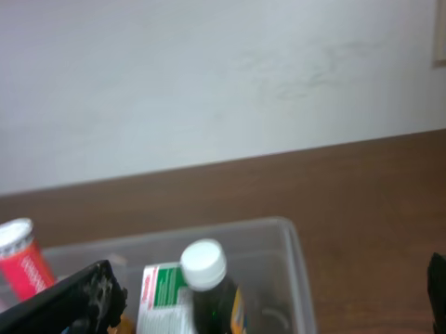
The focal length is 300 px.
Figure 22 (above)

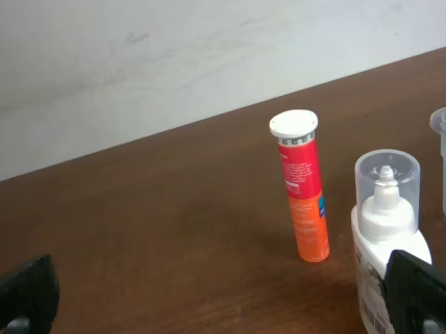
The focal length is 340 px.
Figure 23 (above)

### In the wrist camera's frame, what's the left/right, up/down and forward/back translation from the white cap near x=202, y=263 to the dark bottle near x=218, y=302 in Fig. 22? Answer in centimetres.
0.9 cm to the right, 3.3 cm down, 1.0 cm forward

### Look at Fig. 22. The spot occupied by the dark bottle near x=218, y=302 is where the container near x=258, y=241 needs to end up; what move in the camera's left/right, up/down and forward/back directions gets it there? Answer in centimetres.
3.0 cm to the left, 3.1 cm down, 5.7 cm back

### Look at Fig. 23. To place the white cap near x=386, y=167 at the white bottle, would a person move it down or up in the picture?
down

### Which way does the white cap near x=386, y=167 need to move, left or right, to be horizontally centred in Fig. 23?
left

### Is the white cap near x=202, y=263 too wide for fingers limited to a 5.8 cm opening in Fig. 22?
no

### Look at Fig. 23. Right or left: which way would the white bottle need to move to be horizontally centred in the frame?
left

